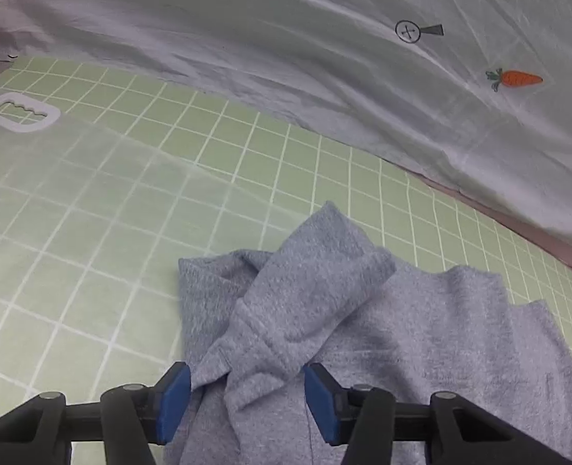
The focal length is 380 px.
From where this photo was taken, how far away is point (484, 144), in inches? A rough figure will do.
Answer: The depth is 17in.
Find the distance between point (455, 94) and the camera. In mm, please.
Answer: About 392mm.
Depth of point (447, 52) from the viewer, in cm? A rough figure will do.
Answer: Close to 36cm.
